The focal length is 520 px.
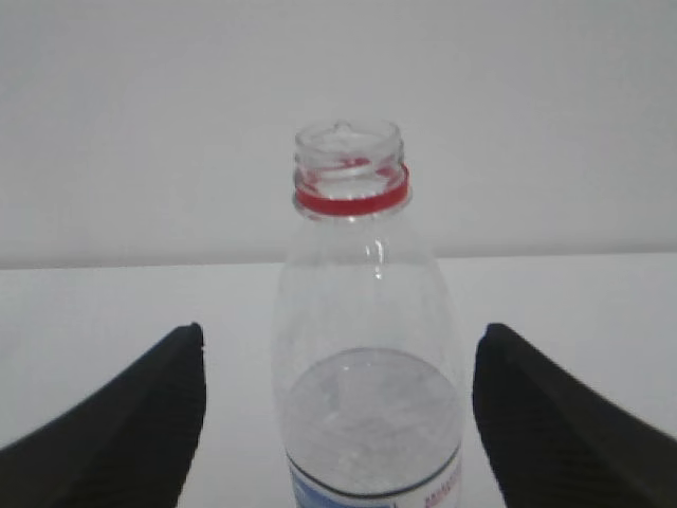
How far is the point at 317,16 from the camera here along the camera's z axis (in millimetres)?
412

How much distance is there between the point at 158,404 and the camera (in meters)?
0.09

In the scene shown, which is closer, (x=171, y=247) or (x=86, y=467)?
(x=86, y=467)

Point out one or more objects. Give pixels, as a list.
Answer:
- clear red-labelled plastic bottle (369, 350)

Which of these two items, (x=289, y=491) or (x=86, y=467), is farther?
(x=289, y=491)

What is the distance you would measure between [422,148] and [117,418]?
0.41 metres

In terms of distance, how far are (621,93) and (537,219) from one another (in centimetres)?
12.8

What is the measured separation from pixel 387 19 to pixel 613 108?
205mm

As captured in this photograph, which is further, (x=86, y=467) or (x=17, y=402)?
(x=17, y=402)

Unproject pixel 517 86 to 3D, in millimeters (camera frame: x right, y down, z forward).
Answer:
(148, -124, 436)

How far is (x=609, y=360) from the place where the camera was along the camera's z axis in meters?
0.35

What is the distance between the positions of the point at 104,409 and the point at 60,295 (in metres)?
0.44

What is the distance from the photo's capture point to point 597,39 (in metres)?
0.41

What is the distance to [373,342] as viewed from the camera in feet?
0.52

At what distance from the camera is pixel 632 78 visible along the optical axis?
16.91 inches

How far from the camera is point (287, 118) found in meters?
0.46

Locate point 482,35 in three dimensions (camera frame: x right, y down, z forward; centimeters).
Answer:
(11.3, -15.9, 41.6)

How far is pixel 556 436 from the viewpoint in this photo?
8.2cm
